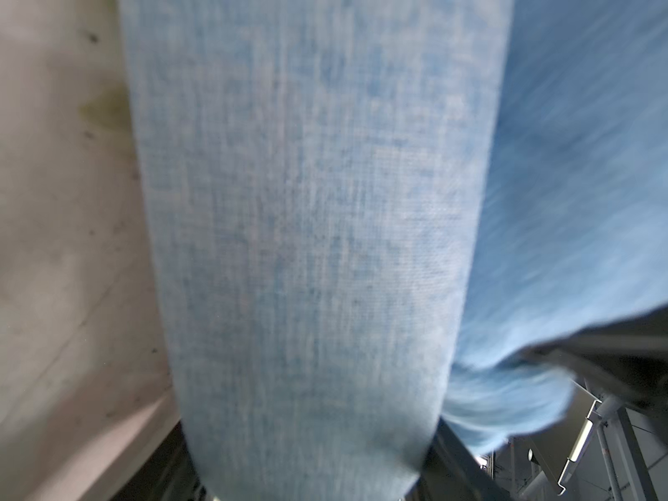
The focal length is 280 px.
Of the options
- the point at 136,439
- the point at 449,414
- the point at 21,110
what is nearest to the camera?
the point at 21,110

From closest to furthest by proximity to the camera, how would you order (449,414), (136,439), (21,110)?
(21,110) → (136,439) → (449,414)

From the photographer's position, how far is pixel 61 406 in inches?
2.22

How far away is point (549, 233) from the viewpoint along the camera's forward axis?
2.30 inches

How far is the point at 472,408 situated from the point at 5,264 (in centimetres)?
13.2

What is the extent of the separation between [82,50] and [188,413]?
2.71 inches

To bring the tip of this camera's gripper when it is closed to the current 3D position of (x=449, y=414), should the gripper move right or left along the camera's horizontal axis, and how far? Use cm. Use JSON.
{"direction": "right", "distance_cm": 5.1}

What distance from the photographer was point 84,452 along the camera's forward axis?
64 millimetres

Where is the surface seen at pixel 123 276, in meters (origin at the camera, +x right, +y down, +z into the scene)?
(-0.050, 0.006, 0.062)

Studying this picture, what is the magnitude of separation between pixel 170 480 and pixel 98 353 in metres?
0.034

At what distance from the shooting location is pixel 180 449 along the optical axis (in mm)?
73

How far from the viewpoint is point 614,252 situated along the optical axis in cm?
5.9

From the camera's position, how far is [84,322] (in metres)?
0.056

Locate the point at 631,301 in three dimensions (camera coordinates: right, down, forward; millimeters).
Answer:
(64, 10, 66)

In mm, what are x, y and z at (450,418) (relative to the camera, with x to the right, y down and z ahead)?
(43, 59, 111)

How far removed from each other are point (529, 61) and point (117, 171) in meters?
0.081

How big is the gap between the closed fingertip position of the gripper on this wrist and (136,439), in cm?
5.3

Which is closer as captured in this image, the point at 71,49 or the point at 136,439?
the point at 71,49

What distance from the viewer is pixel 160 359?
79 mm

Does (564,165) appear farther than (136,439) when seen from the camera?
No

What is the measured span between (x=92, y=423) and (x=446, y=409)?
11.0 centimetres

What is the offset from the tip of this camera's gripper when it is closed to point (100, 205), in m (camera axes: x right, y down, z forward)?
(-0.039, -0.057, -0.042)

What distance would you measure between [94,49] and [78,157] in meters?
0.018

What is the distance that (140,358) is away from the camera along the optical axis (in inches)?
2.86

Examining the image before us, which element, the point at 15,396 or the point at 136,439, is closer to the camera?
the point at 15,396

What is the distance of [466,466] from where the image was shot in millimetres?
72
